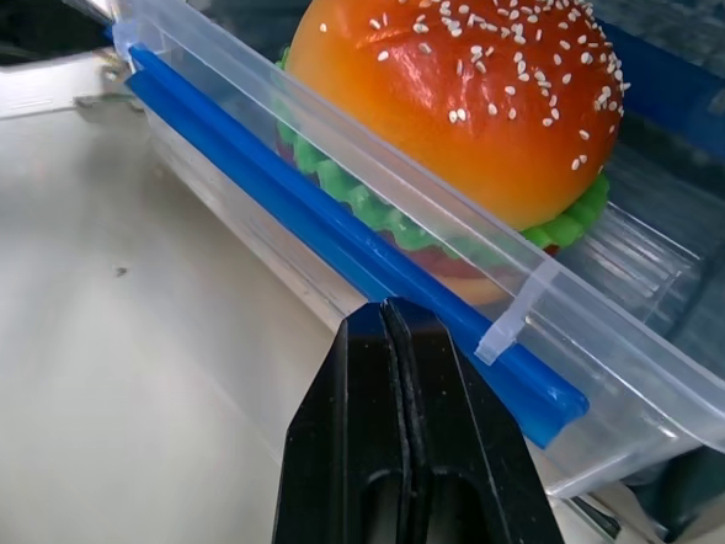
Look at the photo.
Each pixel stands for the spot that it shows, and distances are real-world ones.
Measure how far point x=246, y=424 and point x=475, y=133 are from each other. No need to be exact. ~116 millimetres
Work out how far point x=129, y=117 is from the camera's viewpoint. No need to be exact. ~261 millimetres
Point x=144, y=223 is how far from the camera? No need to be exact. ~214 millimetres
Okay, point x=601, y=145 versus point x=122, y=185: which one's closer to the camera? Point x=601, y=145
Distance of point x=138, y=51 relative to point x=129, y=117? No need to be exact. ~132 millimetres
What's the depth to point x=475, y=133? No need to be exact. ~121 millimetres
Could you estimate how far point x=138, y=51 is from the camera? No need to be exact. ~144 millimetres
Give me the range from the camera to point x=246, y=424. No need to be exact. ~163 millimetres
